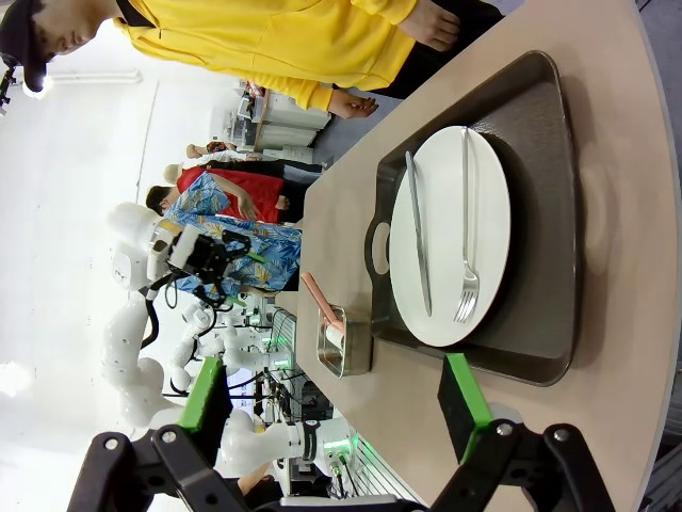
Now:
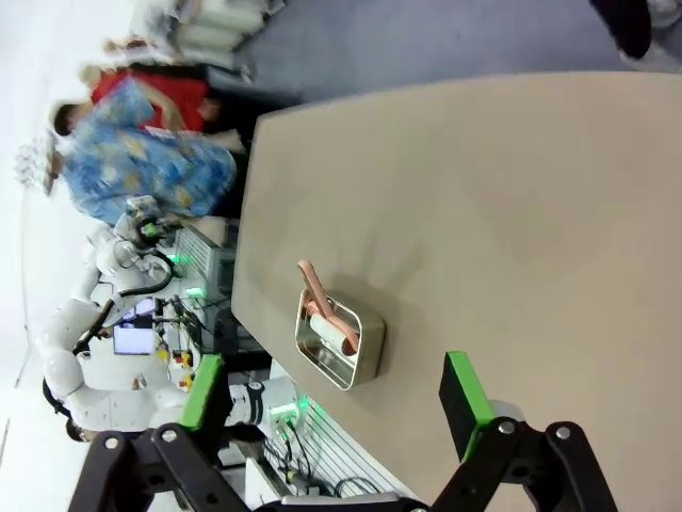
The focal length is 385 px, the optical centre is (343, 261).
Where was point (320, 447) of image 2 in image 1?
[369, 481]
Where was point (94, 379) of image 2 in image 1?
hidden
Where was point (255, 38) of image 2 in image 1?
[327, 133]
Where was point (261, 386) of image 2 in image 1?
[317, 423]
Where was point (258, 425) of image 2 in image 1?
[314, 461]
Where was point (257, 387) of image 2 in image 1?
[312, 424]
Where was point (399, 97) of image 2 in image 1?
[371, 139]
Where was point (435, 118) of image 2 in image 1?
[389, 145]
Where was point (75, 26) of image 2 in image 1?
[161, 136]
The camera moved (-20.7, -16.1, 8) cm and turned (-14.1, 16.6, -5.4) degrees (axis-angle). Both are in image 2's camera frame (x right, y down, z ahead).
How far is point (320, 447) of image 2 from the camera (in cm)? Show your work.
Same point in image 1: (369, 481)
Lens distortion: too large to triangulate
Depth ≈ 97.9 cm
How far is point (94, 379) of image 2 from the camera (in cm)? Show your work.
Same point in image 1: hidden, so can't triangulate
Depth ≈ 275.2 cm
